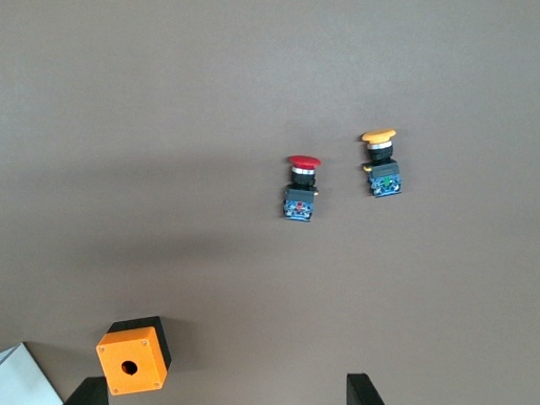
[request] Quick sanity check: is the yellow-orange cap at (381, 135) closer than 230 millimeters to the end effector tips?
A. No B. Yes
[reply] A
